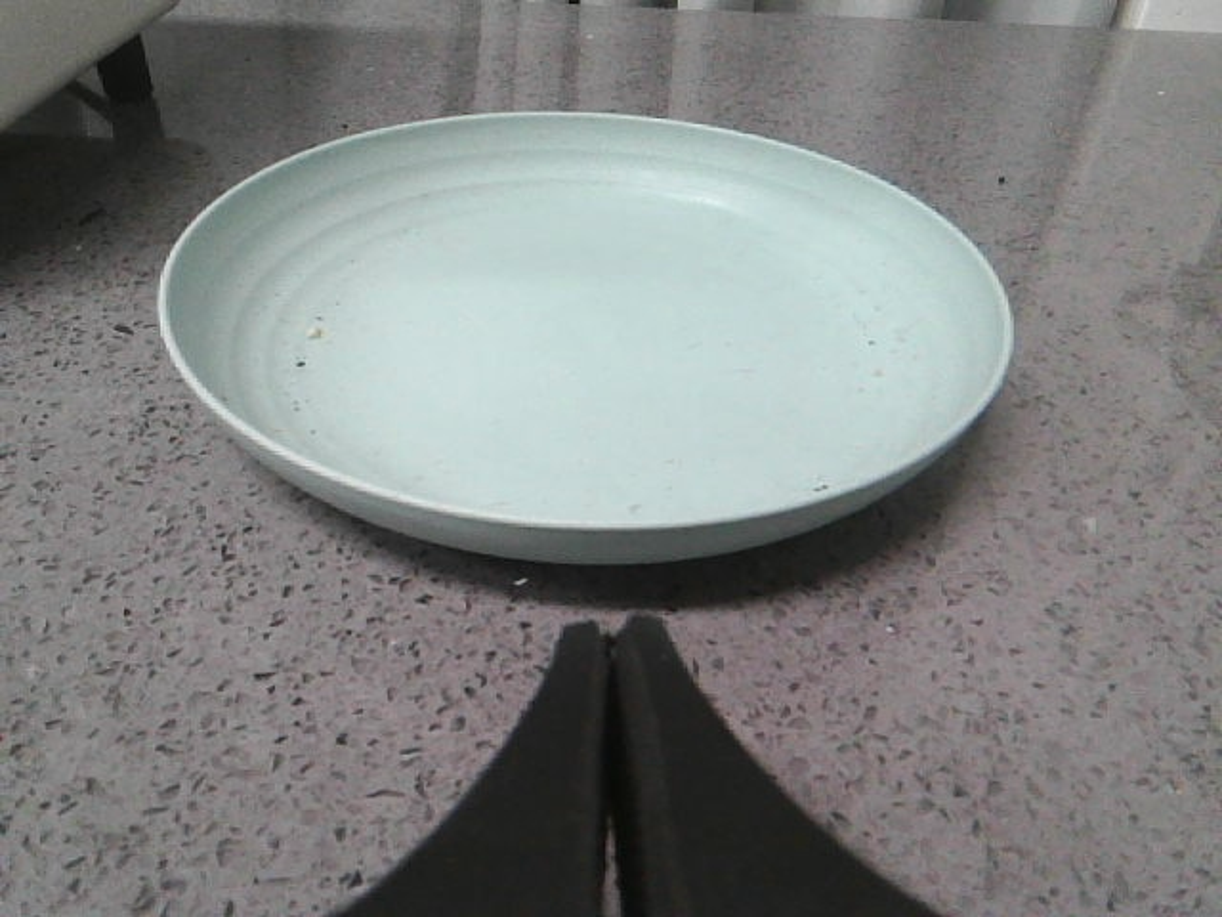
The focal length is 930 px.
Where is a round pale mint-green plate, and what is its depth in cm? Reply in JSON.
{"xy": [575, 339], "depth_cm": 24.9}
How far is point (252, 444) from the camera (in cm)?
17.2
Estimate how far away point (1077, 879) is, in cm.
14.1
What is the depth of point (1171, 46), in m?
0.524
